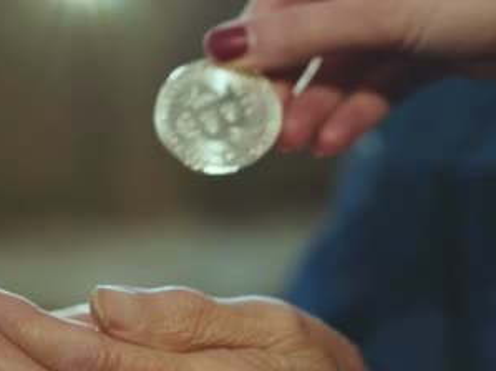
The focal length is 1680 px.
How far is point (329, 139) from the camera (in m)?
0.554
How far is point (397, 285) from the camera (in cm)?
63.0
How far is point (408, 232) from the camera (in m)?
0.633
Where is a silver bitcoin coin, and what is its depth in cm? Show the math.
Position in the image: (218, 118)
Opposite edges: (155, 106), (279, 130)
Apparent size = sqrt((279 - 155)**2 + (130 - 106)**2) = 126 px
Physical size ~ 3.9 cm
Distance = focal length * physical size / apparent size = 1680 * 3.9 / 126 = 52.0 cm
